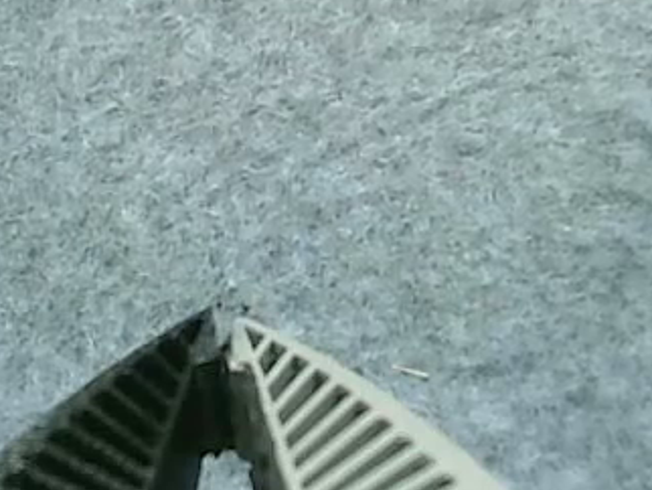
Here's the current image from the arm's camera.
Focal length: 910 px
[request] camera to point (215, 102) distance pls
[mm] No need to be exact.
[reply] 177 mm
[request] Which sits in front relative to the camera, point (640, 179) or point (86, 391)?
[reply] point (86, 391)
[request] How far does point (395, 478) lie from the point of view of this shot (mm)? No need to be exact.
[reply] 95 mm
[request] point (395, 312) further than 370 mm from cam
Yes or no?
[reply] no
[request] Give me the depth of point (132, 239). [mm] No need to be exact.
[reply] 174 mm
